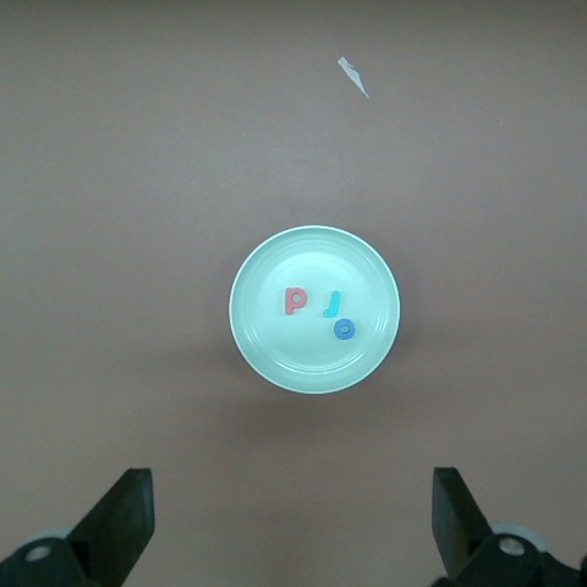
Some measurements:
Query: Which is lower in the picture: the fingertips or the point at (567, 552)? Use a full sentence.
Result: In the picture, the point at (567, 552) appears lower than the fingertips.
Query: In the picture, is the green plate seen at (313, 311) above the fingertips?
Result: Yes.
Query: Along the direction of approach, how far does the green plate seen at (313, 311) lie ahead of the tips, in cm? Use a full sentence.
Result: Along the gripper's pointing direction, the green plate seen at (313, 311) lies ahead of the fingertips by 40.5 centimetres.
